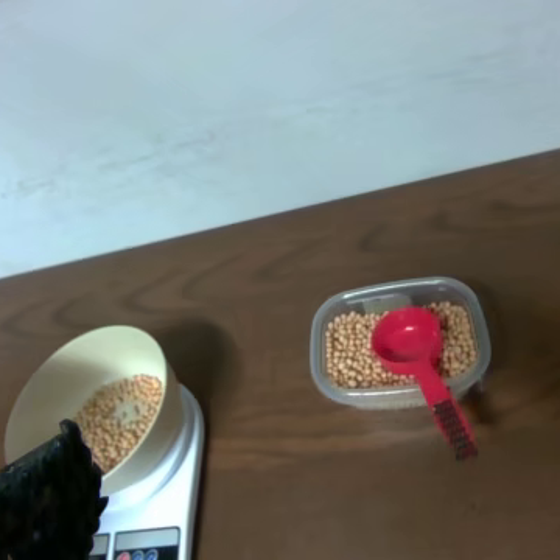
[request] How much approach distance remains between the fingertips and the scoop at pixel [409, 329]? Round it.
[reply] 0.35 m
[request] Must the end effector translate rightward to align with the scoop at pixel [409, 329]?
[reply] Yes
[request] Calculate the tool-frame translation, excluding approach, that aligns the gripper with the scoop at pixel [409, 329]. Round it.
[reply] 0.08 m right; 0.17 m down
